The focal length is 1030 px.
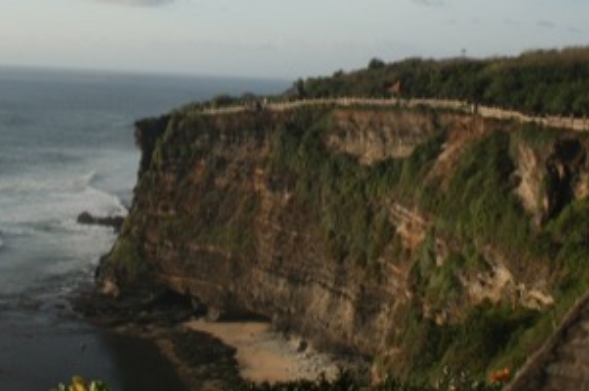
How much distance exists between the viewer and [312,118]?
49.7m

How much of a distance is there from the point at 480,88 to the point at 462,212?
33.7 feet

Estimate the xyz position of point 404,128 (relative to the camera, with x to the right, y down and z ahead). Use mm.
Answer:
(4719, -2917, 44678)

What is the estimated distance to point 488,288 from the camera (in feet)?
119

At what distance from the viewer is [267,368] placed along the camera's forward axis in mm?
40992

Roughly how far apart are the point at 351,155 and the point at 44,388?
689 inches

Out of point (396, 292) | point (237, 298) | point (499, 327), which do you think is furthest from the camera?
point (237, 298)

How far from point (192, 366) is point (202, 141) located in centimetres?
1558

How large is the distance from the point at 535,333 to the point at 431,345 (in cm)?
554

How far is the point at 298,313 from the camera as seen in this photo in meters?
45.6

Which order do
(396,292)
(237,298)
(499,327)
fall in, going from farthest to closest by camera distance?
(237,298) → (396,292) → (499,327)

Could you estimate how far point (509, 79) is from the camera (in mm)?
45771

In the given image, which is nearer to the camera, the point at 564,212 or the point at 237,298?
the point at 564,212

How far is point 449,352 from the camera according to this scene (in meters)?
35.1

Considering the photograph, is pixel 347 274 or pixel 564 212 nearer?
pixel 564 212

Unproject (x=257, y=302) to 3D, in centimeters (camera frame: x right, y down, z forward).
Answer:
(-171, 488, 4769)

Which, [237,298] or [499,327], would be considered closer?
[499,327]

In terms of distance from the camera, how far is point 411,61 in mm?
61295

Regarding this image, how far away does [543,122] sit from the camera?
124ft

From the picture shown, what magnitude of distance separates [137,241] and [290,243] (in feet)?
30.4

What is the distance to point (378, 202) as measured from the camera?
43.9 m

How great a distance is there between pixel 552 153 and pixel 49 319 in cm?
2359

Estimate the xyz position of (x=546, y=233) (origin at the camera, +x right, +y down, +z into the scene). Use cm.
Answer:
(835, 125, 3456)
